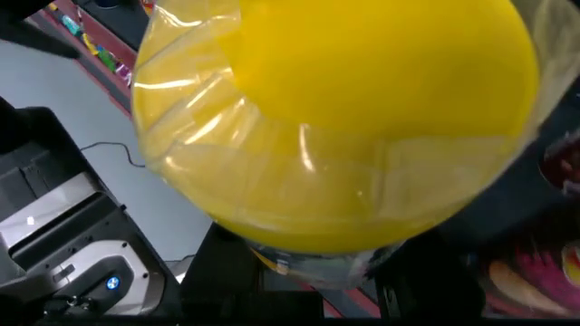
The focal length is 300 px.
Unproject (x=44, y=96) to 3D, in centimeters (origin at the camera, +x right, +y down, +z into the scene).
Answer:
(-132.5, -37.3, 161.9)

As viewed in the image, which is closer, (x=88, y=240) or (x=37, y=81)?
(x=88, y=240)

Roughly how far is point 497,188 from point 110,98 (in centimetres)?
175.0

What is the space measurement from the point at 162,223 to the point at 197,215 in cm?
16.4

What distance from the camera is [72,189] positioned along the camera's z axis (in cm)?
46.6

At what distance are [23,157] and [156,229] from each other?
0.912 m

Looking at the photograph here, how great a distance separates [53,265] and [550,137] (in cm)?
67.2

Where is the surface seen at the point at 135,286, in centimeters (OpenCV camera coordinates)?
(-20.8, 16.7, 40.6)

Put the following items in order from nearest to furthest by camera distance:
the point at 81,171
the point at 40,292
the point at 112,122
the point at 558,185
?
the point at 558,185 → the point at 40,292 → the point at 81,171 → the point at 112,122

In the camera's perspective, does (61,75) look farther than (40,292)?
Yes

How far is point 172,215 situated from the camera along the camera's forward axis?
135.3 cm

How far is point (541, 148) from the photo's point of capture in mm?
332

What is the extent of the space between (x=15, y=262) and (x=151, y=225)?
37.86 inches

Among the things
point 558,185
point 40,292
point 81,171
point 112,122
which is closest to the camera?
point 558,185

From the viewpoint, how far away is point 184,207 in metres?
1.355

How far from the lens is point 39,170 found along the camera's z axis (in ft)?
1.588

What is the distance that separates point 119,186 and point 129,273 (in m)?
1.189

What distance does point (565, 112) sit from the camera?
345 millimetres

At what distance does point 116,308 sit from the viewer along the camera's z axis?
39.3 centimetres

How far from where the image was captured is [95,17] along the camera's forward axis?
53.9 cm

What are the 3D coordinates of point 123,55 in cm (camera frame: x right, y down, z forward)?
(-28.1, -18.7, 50.7)

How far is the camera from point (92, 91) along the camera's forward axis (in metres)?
1.608

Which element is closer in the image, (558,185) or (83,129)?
(558,185)
